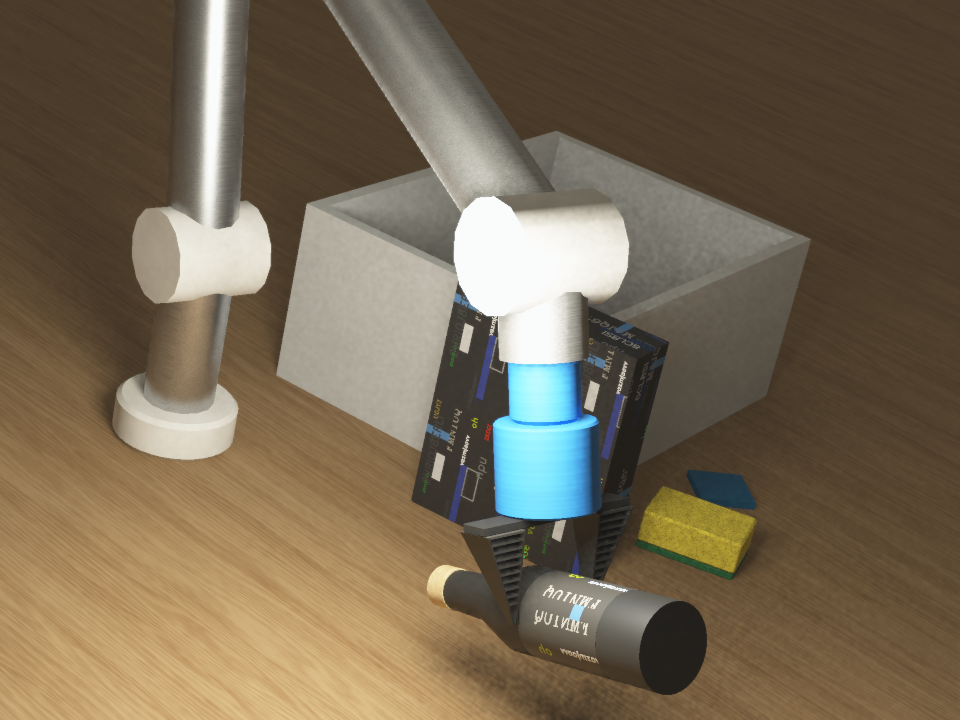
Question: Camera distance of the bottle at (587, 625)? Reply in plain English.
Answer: From the viewpoint of this photo, the bottle at (587, 625) is 1.37 meters away.

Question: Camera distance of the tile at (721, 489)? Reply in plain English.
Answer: From the viewpoint of this photo, the tile at (721, 489) is 1.91 meters away.

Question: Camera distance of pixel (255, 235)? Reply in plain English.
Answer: From the viewpoint of this photo, pixel (255, 235) is 1.74 meters away.

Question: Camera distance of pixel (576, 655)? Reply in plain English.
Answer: From the viewpoint of this photo, pixel (576, 655) is 1.38 meters away.

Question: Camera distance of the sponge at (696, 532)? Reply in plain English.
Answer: From the viewpoint of this photo, the sponge at (696, 532) is 1.78 meters away.

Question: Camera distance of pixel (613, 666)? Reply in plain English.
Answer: From the viewpoint of this photo, pixel (613, 666) is 1.36 meters away.

